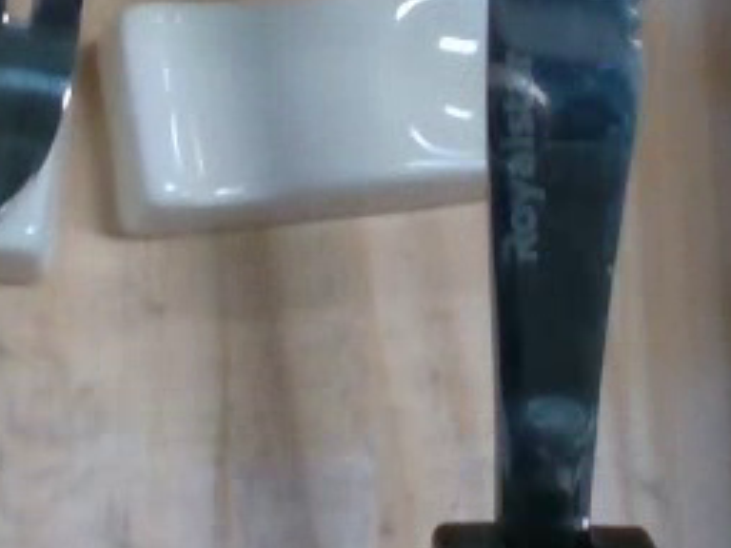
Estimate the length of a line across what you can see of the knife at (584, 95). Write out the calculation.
Actual span ≈ 1.4 cm
Edge pixels: (486, 95), (638, 95)
Span in pixels = 638 - 486 = 152 px
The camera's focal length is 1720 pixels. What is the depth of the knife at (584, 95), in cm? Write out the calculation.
Distance = focal length * actual span / span in pixels = 1720 * 1.4 / 152 = 15.8 cm
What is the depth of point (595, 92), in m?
0.166
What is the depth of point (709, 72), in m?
0.284
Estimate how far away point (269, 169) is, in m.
0.254
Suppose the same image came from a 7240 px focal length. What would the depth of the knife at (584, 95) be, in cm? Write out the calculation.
Distance = focal length * actual span / span in pixels = 7240 * 1.4 / 152 = 66.7 cm
